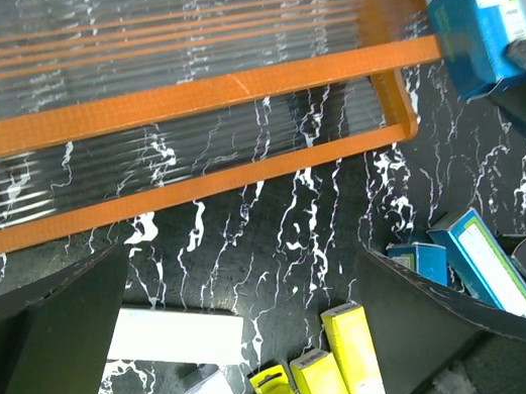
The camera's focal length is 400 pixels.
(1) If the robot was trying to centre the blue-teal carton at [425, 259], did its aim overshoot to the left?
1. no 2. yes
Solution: 2
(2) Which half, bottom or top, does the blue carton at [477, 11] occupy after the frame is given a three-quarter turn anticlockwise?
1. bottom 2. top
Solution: 1
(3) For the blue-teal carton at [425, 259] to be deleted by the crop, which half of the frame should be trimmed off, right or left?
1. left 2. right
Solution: 2
